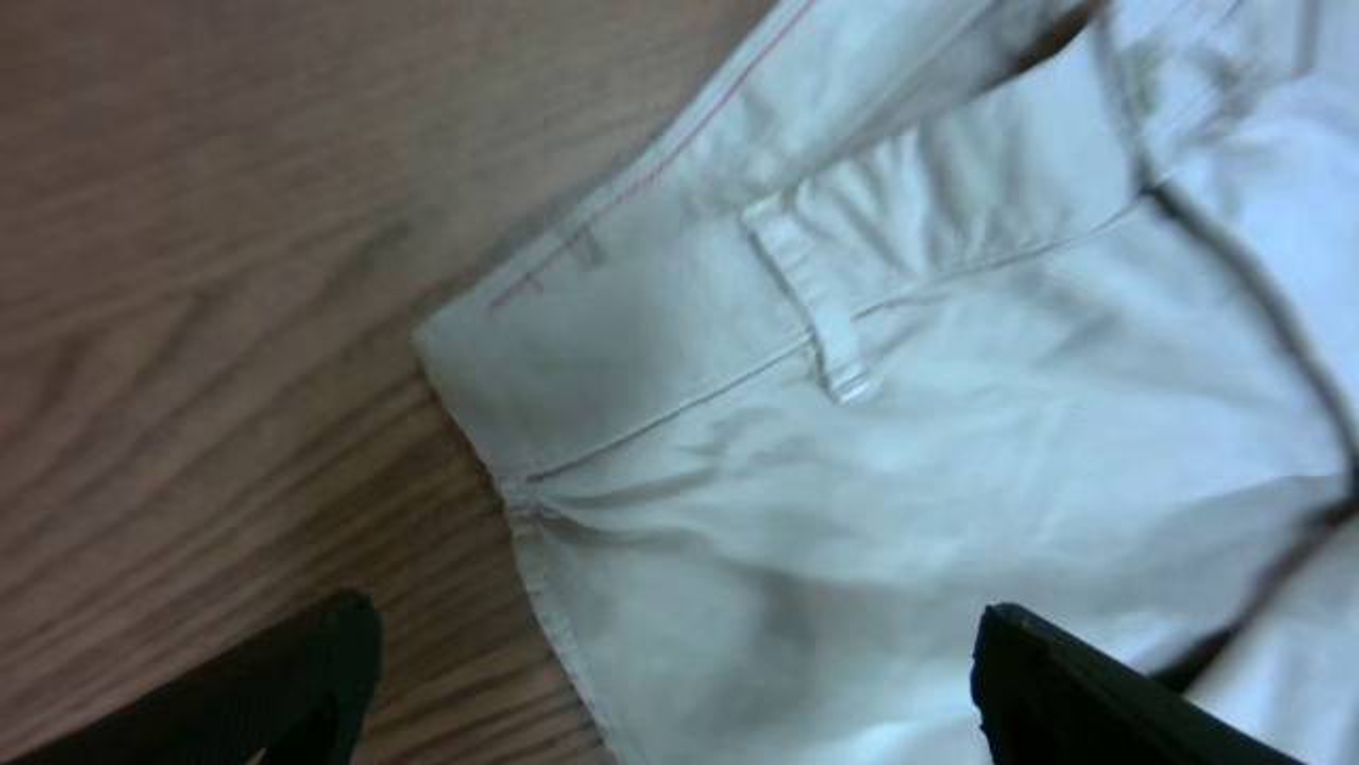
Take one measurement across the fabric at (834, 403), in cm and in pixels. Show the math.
Actual span ~ 23.6 cm
Opposite edges: (517, 547), (1243, 220)
Apparent span = sqrt((1243 - 517)**2 + (547 - 220)**2) = 796 px
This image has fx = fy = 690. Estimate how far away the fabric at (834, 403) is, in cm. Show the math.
Distance = focal length * actual span / apparent span = 690 * 23.6 / 796 = 20.5 cm
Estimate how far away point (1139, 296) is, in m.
0.204
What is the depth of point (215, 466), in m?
0.177
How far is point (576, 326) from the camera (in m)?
0.189
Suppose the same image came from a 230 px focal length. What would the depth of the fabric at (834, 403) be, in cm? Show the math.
Distance = focal length * actual span / apparent span = 230 * 23.6 / 796 = 6.8 cm
